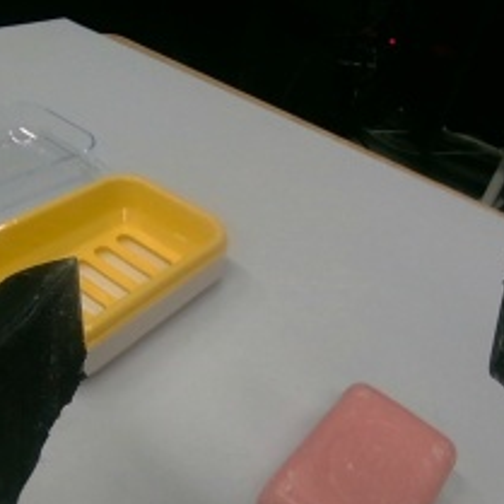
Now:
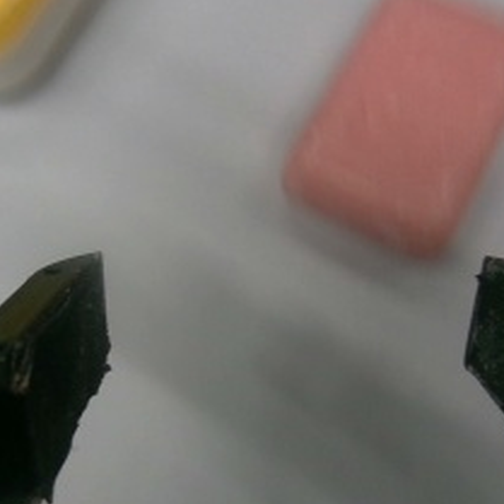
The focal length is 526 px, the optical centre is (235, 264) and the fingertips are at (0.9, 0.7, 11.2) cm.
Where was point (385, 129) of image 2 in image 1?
[341, 485]
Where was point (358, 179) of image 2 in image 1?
out of view
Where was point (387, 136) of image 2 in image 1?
[342, 490]
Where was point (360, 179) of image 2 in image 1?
out of view
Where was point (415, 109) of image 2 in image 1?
[365, 475]
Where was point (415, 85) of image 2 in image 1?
[366, 457]
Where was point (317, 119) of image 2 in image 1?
[291, 464]
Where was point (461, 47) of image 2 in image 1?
[400, 437]
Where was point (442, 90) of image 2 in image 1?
[385, 465]
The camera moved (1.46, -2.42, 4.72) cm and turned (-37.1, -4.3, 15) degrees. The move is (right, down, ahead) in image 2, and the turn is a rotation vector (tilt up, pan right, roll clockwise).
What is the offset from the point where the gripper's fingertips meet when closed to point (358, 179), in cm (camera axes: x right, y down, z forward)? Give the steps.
Same point in image 1: out of view, so can't triangulate
Depth ≈ 14.6 cm
Right of the camera = (x - centre x) · depth / focal length = (358 - 235) · 14.6 / 526 = 3.4 cm
Down from the camera = (y - centre y) · depth / focal length = (179 - 264) · 14.6 / 526 = -2.4 cm
Offset = (right, down, depth) - fingertips = (3.4, -2.4, 14.6) - (0.9, 0.7, 11.2) = (2.5, -3.1, 3.4) cm
Between the fingers? no
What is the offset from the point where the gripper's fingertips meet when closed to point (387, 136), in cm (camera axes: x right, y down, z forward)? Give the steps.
Same point in image 1: (342, 490)
Lens distortion: small, but the point shifts too little to triangulate reliably
Depth ≈ 14.7 cm
Right of the camera = (x - centre x) · depth / focal length = (387 - 235) · 14.7 / 526 = 4.2 cm
Down from the camera = (y - centre y) · depth / focal length = (136 - 264) · 14.7 / 526 = -3.6 cm
Offset = (right, down, depth) - fingertips = (4.2, -3.6, 14.7) - (0.9, 0.7, 11.2) = (3.3, -4.3, 3.5) cm
Between the fingers? no
